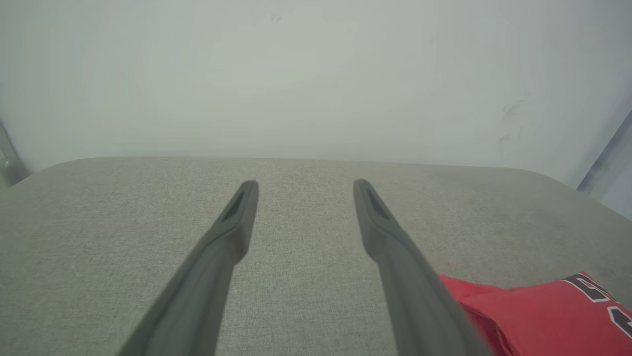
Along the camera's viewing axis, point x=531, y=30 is 63.2cm out.
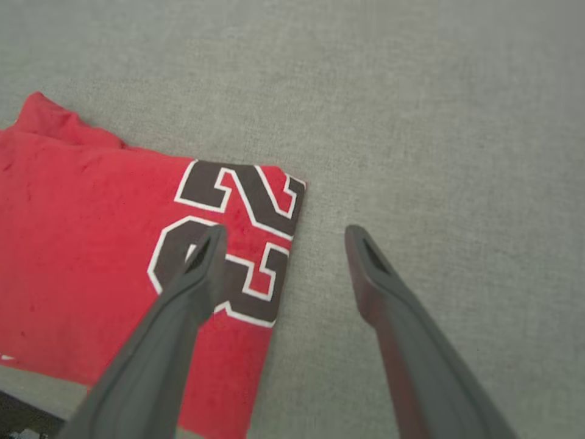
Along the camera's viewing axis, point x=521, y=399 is 16.6cm out.
